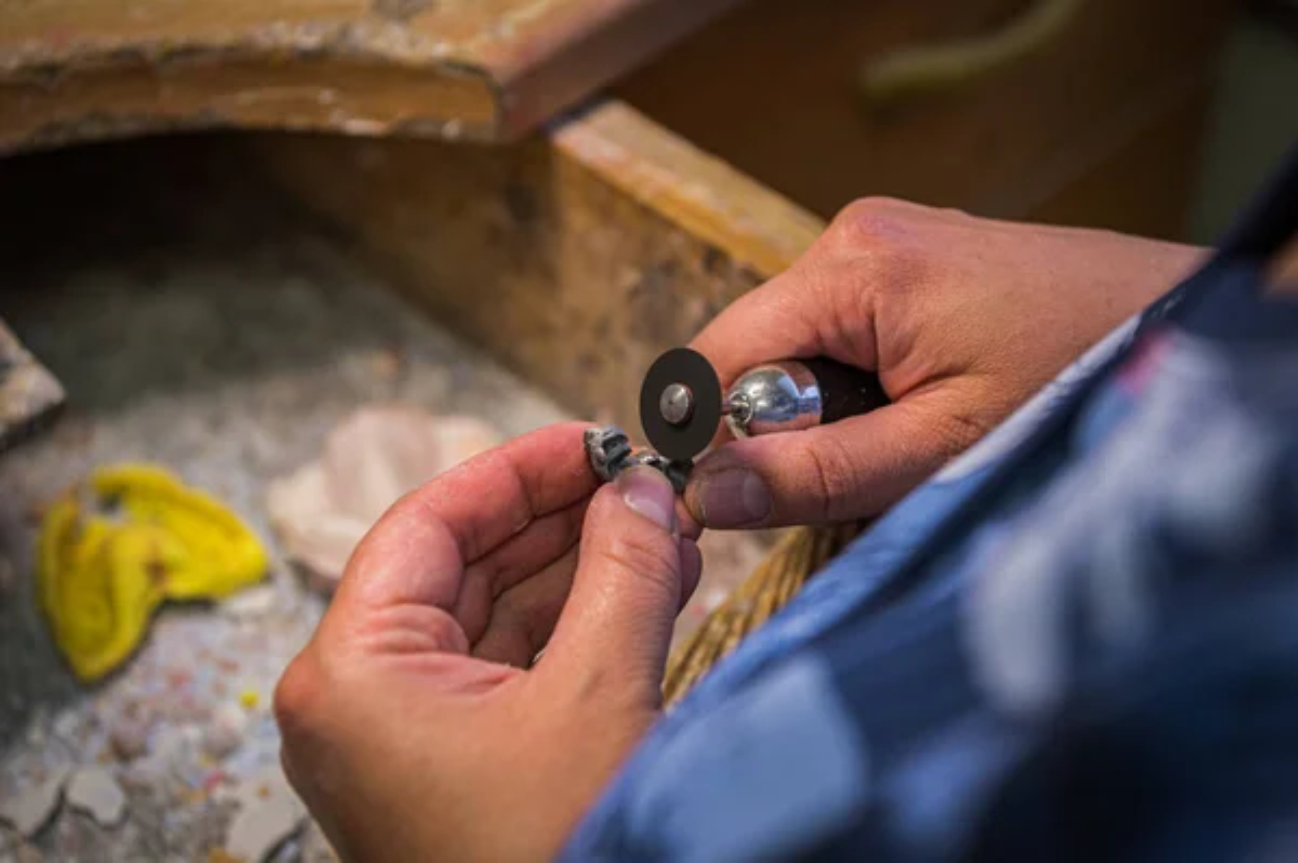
The segment joining the yellow object at [135, 561] and the black polishing disc at [699, 399] has a length of 8.1 in.
The scene depth at the white chip of material at [366, 479] is 20.7 in.
At its longest, the black polishing disc at [699, 399] measures roughly 0.8 in.
In terms of distance to the camera, between the black polishing disc at [699, 399] and the yellow object at [135, 561] the larger belongs to the yellow object.
